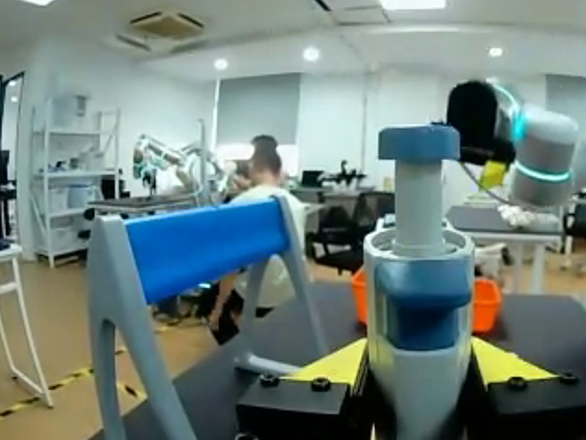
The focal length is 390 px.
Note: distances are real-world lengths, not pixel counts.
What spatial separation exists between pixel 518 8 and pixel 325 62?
281.7 cm

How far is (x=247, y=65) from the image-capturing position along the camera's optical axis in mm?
5562

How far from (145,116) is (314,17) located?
2.97 m

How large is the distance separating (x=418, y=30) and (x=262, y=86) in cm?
315.0

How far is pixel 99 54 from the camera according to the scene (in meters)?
4.48

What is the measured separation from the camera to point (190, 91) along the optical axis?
20.589ft

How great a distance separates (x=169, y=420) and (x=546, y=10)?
4040 millimetres

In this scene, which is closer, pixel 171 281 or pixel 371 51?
pixel 171 281

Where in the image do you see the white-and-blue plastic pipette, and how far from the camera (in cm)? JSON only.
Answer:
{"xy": [414, 418], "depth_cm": 8.0}

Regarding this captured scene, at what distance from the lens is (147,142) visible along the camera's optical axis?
2915 millimetres

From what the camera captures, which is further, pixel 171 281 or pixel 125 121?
pixel 125 121

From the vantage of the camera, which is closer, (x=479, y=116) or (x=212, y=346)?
(x=479, y=116)

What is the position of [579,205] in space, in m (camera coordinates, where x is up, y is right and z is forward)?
(0.127, 3.012, 3.387)

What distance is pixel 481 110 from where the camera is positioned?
17.27 inches

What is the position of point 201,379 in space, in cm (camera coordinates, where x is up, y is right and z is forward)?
(-23.8, -15.3, 56.0)

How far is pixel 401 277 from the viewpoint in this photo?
75mm

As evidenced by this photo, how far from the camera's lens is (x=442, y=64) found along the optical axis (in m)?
4.81

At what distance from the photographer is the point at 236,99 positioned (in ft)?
21.16
